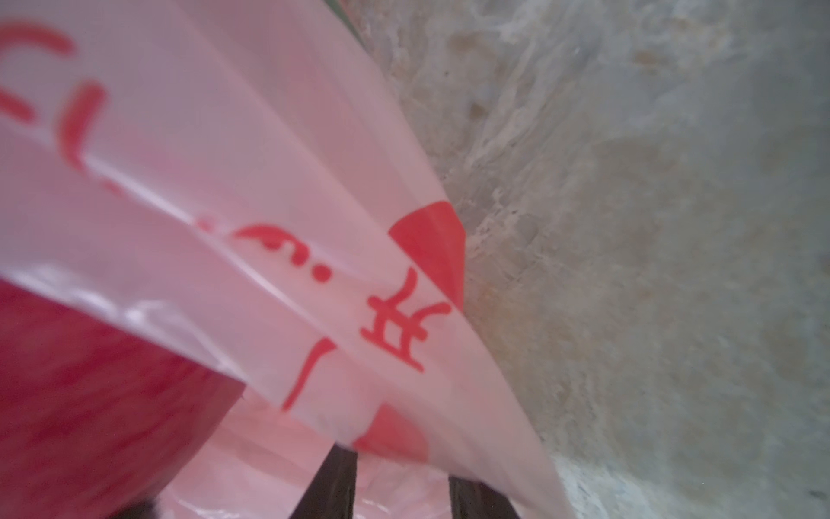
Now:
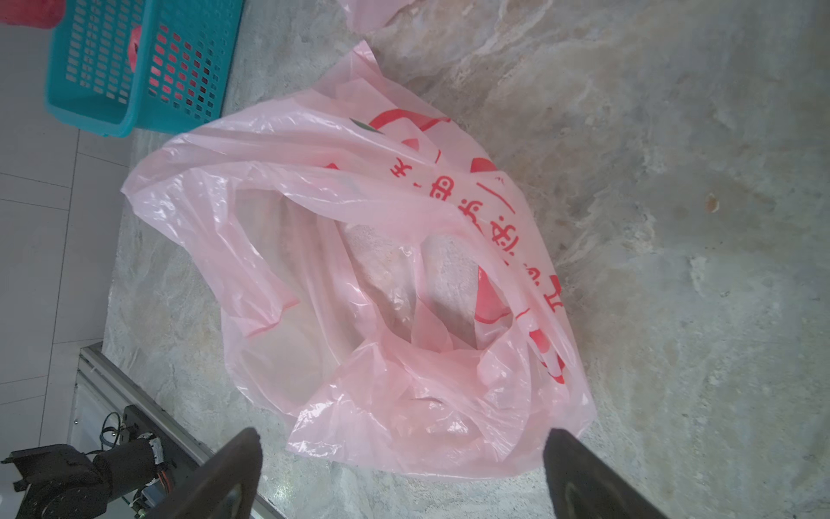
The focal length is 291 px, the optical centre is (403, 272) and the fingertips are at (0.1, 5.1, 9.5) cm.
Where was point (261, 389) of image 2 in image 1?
out of view
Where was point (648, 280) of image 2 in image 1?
[718, 153]
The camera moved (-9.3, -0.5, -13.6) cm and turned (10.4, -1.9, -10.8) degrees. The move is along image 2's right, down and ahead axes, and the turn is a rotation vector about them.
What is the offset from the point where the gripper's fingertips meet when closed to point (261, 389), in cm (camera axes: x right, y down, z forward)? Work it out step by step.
In image 1: out of view, so can't triangulate
Estimated depth ≈ 24.6 cm
Right of the camera ≈ -11.9 cm
Down from the camera ≈ 9.2 cm
Offset = (right, down, depth) - fingertips = (-11.9, 9.2, 24.6) - (0.1, 5.1, 9.5) = (-12.0, 4.1, 15.1) cm
Is that point where the fingertips would close? no
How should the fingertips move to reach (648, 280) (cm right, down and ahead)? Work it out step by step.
In image 1: (718, 153)
Lens distortion: small
Without the rotation = (718, 153) rotated by (-10.4, 1.9, 10.8) degrees = (739, 268)
Parallax in x = 739 - 648 = 91 px
Pixels from centre = 739 - 403 = 336 px
Depth = (focal length × move right - pixels from centre × move ahead) / parallax = (291 × (-9.3) - 336 × (-13.6)) / 91 = (-2706.3 - (-4569.6)) / 91 = 1863.3 / 91 = 20.5 cm
Right of the camera = (x - centre x) × depth / focal length = (648 - 403) × 20.5 / 291 = 17.3 cm
Down from the camera = (y - centre y) × depth / focal length = (280 - 272) × 20.5 / 291 = 0.6 cm
Offset = (right, down, depth) - fingertips = (17.3, 0.6, 20.5) - (0.1, 5.1, 9.5) = (17.2, -4.5, 11.0) cm
Is that point where the fingertips would close? no
